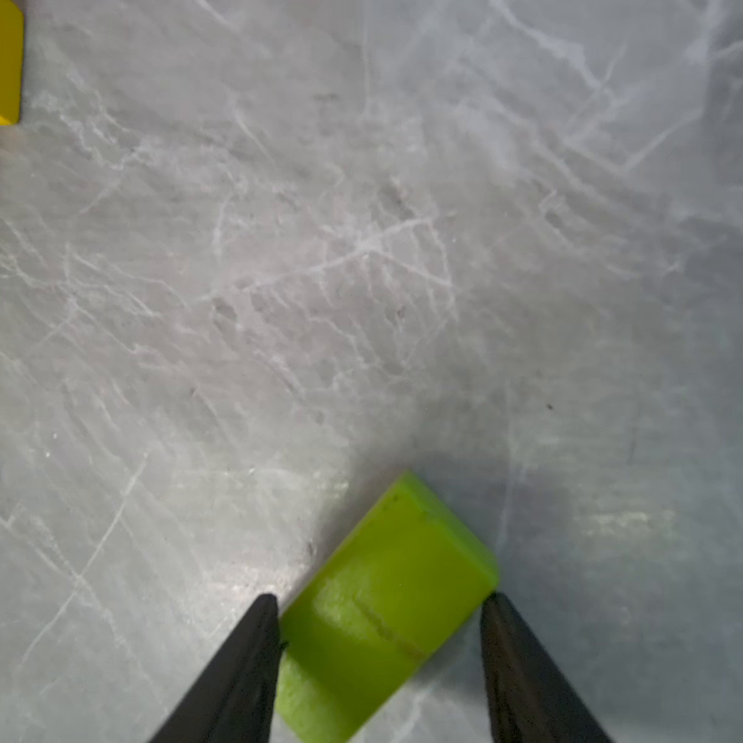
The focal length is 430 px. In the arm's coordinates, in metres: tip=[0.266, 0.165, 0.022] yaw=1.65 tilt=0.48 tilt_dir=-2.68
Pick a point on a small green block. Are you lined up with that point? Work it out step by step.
Small green block: at (378, 635)
Going straight down, the gripper lands at: (384, 618)
Error right in the image: about 0.000 m
Error up in the image: about -0.002 m
Image right, in the arm's axes = (cos(yaw), sin(yaw)) = (cos(1.65), sin(1.65)) = (-0.079, 0.997)
Image up, in the arm's axes = (-sin(yaw), cos(yaw)) = (-0.997, -0.079)
Move = error right * image right + error up * image up = 0.000 * (-0.079, 0.997) + (-0.002) * (-0.997, -0.079) = (0.002, 0.000) m
Target = tip + move = (0.266, 0.165) + (0.002, 0.000) = (0.268, 0.165) m
Distance to move = sqrt(0.002^2 + 0.000^2) = 0.002 m
Lined up (within 0.02 m)? 0.002 < 0.02, so yes
